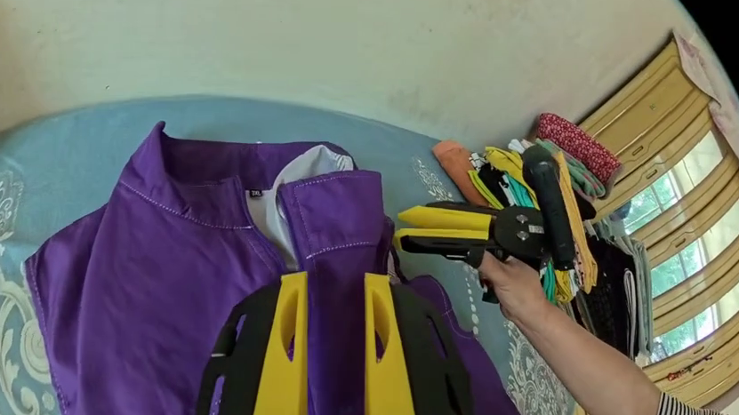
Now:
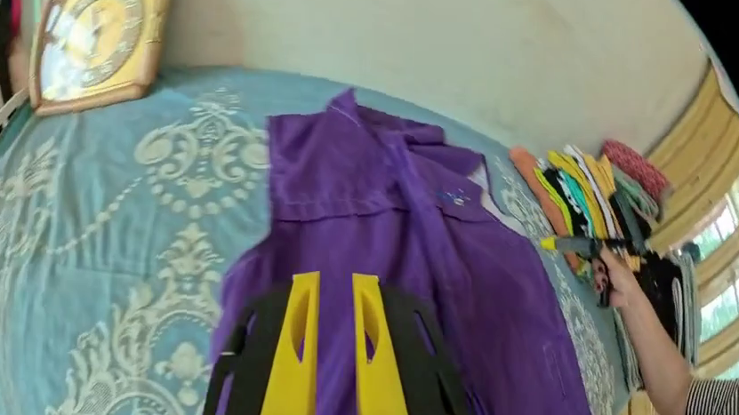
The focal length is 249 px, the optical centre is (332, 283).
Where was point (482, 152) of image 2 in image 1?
[399, 162]
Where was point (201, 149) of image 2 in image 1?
out of view
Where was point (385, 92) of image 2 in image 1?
[249, 95]
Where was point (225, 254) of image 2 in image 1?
out of view
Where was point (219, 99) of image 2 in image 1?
out of view
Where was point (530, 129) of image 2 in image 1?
[456, 113]
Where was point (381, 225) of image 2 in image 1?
out of view
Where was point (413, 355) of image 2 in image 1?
on the gripper
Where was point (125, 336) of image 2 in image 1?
out of view
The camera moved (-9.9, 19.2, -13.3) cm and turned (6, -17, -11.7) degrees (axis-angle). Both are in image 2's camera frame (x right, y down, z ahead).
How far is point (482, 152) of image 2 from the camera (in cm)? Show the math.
Same point in image 1: (399, 162)
Lens distortion: too large to triangulate
Depth by eye ≈ 51.0 cm
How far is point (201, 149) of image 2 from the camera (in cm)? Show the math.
Same point in image 1: out of view, so can't triangulate
Depth by eye ≈ 27.9 cm
